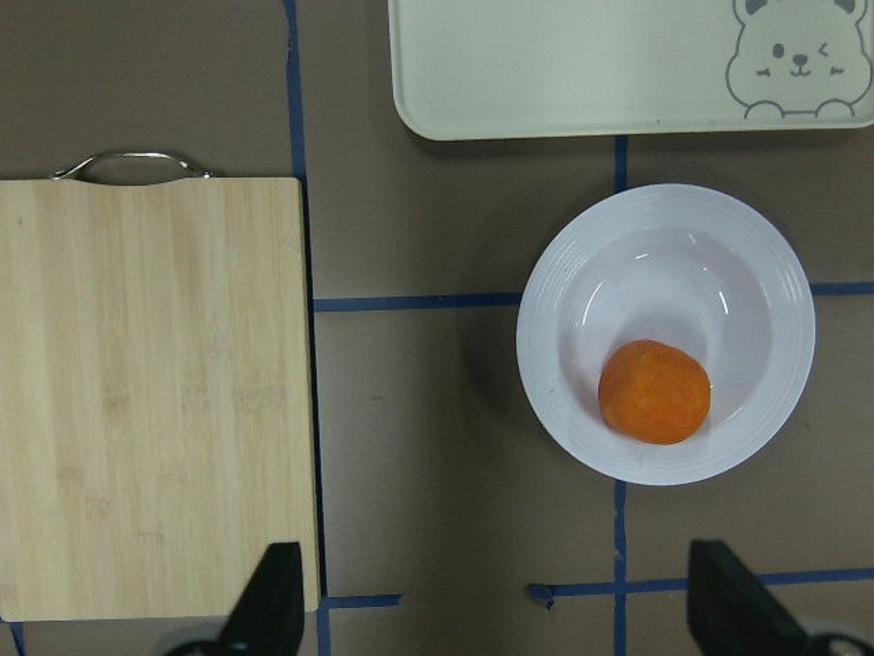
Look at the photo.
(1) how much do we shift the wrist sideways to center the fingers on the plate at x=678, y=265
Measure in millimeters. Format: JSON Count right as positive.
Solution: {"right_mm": 165}
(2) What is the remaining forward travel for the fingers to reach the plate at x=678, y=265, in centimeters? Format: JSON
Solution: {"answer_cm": 33.2}
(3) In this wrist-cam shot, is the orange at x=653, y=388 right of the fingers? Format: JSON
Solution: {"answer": true}
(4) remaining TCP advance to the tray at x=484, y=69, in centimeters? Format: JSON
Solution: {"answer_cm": 33.0}
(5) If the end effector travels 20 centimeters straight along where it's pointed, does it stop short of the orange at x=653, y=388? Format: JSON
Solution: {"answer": true}
